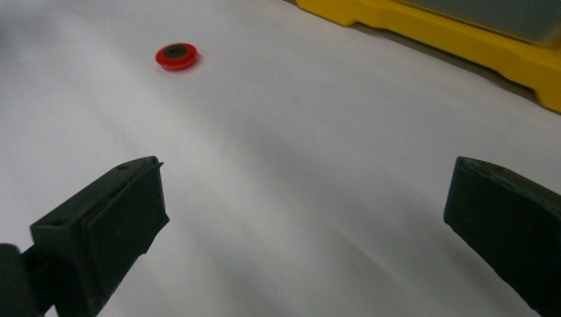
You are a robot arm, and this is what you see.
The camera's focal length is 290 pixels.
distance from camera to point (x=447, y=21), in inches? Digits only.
7.2

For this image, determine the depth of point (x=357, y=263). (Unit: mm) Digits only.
119

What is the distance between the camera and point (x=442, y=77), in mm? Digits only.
191

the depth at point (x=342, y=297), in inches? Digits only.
4.4

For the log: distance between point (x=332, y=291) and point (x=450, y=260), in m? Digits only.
0.052

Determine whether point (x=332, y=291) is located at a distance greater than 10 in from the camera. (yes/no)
no

